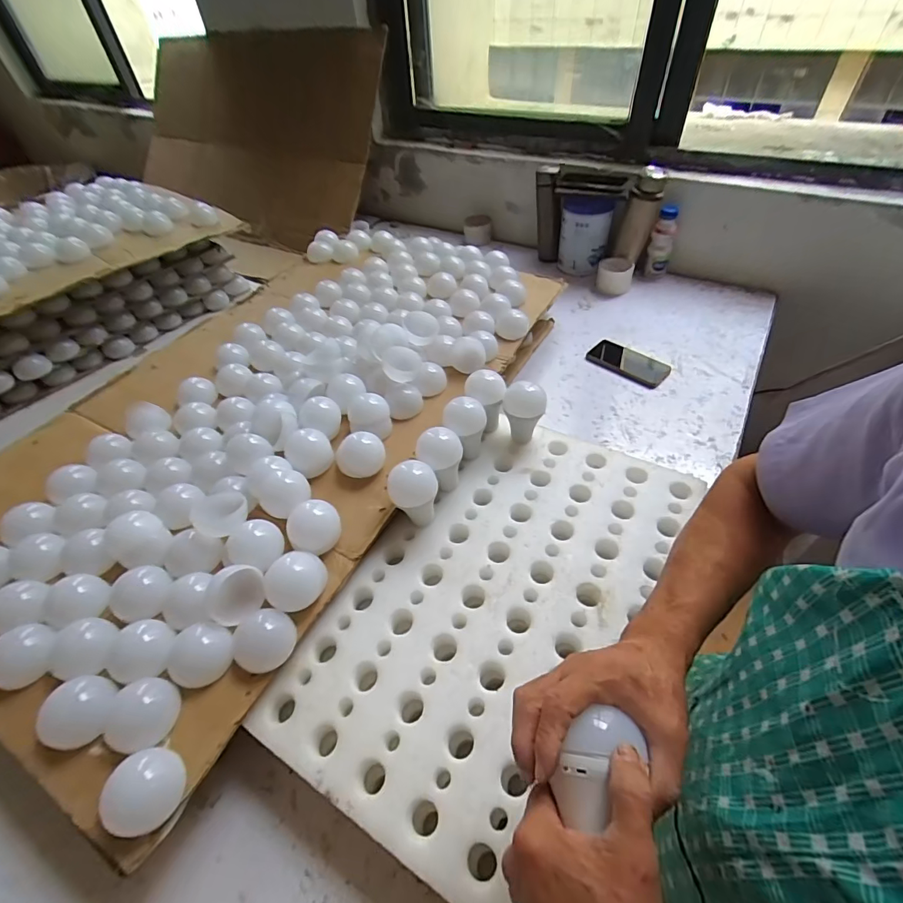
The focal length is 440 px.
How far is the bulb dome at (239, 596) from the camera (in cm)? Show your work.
Edge pixels: (234, 565), (234, 626)
True size ≈ 7.1 cm
Size in pixels = 626 − 565 = 61 px
Distance = focal length × true size ÷ size in pixels = 440 × 7.1 ÷ 61 = 51.2 cm
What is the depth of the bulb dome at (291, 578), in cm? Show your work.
Edge pixels: (264, 581), (327, 581)
True size ≈ 7.5 cm
Size in pixels = 327 − 264 = 63 px
Distance = focal length × true size ÷ size in pixels = 440 × 7.5 ÷ 63 = 52.4 cm
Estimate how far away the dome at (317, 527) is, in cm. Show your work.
Edge pixels: (316, 499), (316, 555)
True size ≈ 7.3 cm
Size in pixels = 555 − 499 = 56 px
Distance = focal length × true size ÷ size in pixels = 440 × 7.3 ÷ 56 = 57.4 cm
